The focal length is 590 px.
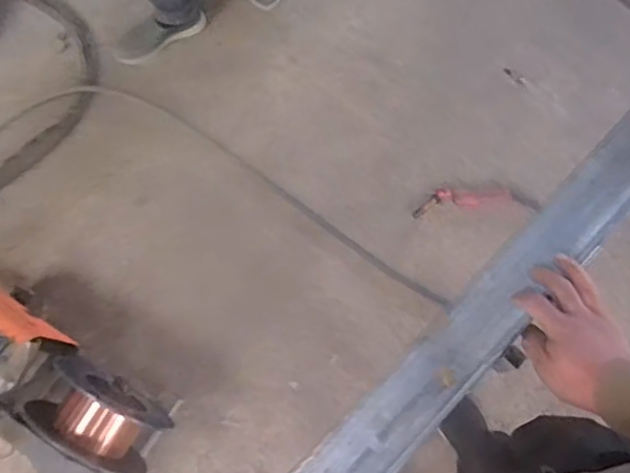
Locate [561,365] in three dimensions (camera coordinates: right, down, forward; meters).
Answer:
(0.248, 0.129, 0.594)

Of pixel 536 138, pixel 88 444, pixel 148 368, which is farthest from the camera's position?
pixel 536 138

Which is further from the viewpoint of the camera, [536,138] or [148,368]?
[536,138]

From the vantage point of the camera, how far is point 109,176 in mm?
1648

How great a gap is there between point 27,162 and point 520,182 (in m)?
1.38

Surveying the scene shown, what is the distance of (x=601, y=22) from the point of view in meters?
1.59

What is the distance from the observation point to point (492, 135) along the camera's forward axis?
66.17 inches

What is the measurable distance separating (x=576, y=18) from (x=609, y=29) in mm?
90

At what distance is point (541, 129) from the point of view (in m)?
1.67

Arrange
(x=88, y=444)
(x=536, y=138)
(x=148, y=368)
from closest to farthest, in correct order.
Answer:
(x=88, y=444) → (x=148, y=368) → (x=536, y=138)

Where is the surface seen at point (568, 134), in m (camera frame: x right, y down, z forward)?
(0.711, -0.287, 1.655)

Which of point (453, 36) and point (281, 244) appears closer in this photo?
point (281, 244)

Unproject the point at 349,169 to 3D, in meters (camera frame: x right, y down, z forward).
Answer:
(0.090, -0.175, 1.553)

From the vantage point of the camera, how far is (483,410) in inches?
55.47

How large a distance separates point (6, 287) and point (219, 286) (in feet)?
1.72

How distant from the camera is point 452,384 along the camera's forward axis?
2.169 ft

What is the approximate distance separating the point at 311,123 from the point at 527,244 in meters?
0.98

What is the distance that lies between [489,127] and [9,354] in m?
1.33

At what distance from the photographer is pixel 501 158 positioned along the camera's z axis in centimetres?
166.2

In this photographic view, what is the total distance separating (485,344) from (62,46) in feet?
5.25

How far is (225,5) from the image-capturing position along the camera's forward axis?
1.76m

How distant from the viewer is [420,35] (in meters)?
1.72
